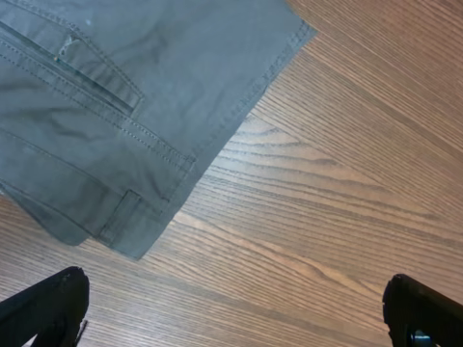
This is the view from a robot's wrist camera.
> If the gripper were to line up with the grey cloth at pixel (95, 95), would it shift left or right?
I'm going with left.
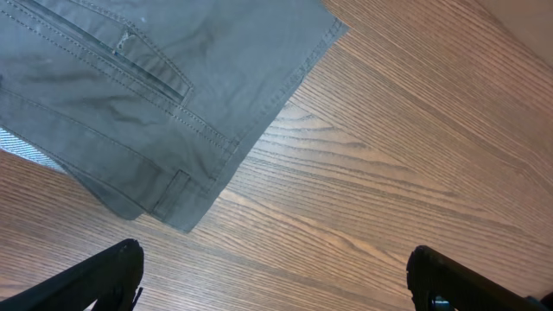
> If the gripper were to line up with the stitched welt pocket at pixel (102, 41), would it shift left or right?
I'm going with left.
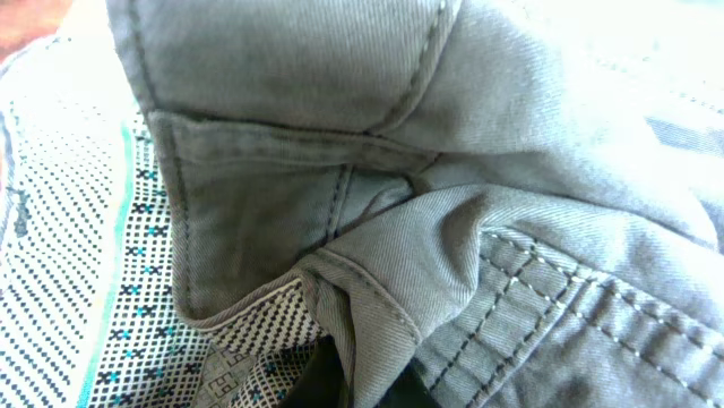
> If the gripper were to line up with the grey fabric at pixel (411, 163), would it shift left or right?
I'm going with right.
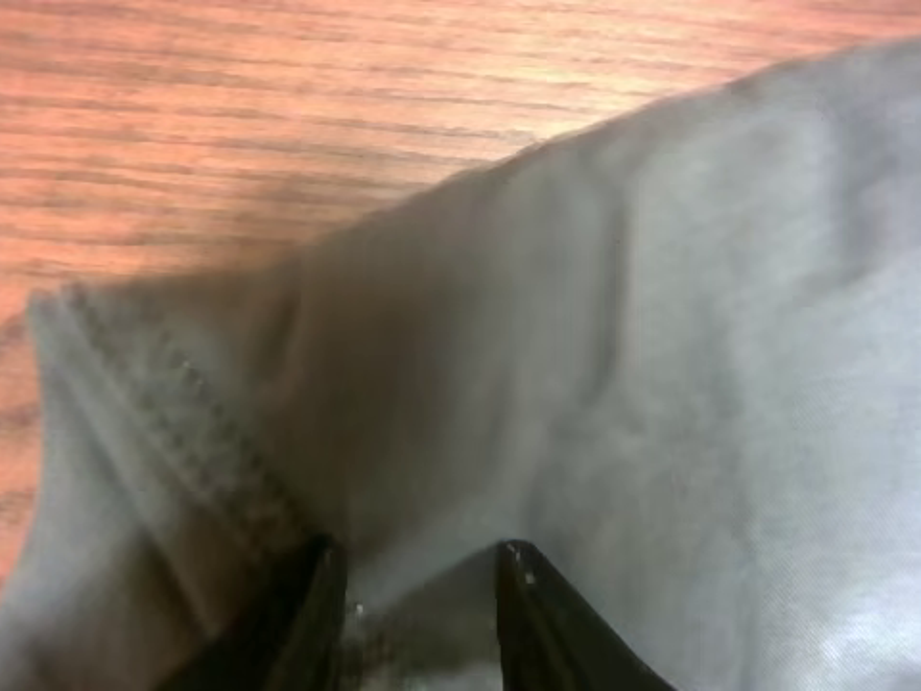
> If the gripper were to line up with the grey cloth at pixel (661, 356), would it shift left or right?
I'm going with right.
